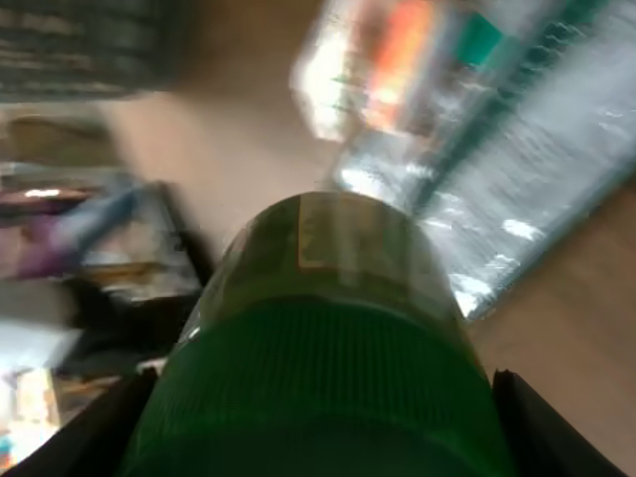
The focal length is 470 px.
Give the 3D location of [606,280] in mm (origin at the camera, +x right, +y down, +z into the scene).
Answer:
(130, 19, 210)

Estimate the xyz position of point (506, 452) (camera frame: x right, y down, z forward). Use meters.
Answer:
(0.030, 0.034, 0.074)

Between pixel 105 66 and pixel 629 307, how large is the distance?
514 millimetres

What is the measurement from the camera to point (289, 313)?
77 millimetres

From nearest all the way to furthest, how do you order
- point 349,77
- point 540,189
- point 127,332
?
point 540,189 → point 349,77 → point 127,332

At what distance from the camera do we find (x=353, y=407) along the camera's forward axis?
0.064 m

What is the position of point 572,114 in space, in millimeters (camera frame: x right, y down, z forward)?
(108, -53, 197)

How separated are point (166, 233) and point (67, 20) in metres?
0.248

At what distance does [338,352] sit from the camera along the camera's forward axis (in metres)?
0.071

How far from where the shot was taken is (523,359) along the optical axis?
0.244 meters

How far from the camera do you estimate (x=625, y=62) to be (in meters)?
0.181

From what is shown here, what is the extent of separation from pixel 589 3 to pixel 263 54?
283mm

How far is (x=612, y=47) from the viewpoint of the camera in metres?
0.184

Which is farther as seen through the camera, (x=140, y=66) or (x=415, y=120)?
(x=140, y=66)

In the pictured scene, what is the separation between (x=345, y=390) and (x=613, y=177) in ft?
0.595

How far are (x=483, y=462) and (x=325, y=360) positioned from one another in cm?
2.6

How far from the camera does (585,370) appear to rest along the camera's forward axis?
0.723 ft

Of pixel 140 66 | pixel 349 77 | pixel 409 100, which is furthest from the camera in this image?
pixel 140 66

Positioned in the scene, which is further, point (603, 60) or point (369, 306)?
point (603, 60)

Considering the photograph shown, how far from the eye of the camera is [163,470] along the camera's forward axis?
64 mm

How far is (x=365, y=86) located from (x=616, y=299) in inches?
6.68

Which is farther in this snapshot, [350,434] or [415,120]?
[415,120]

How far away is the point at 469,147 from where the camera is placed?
0.235 m
